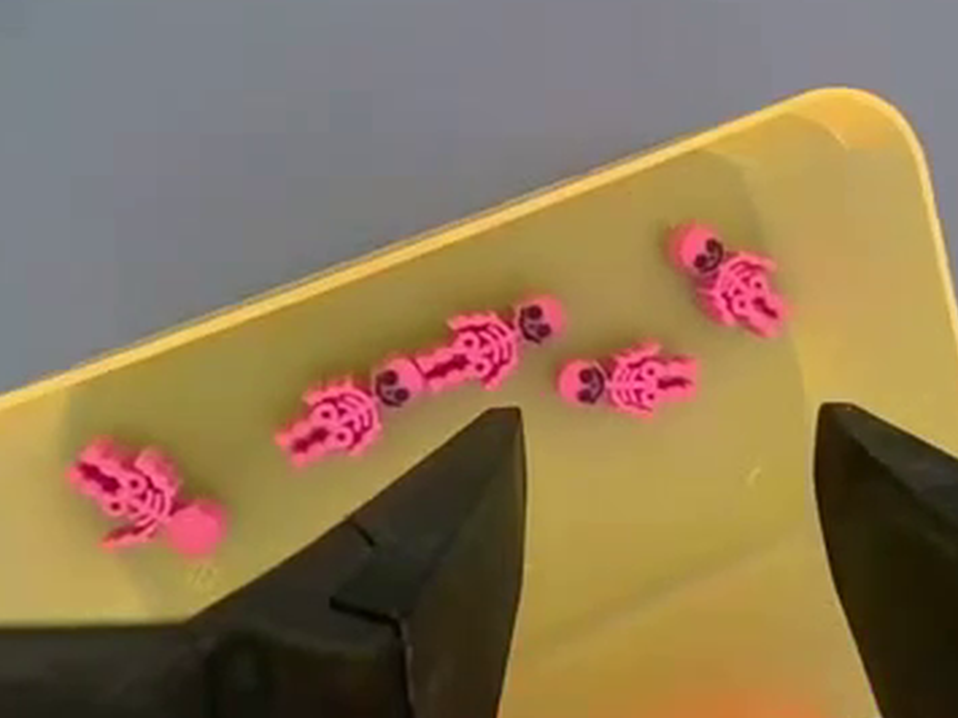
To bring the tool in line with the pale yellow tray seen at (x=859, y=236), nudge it right.
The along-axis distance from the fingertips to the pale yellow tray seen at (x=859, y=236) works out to 8 cm.
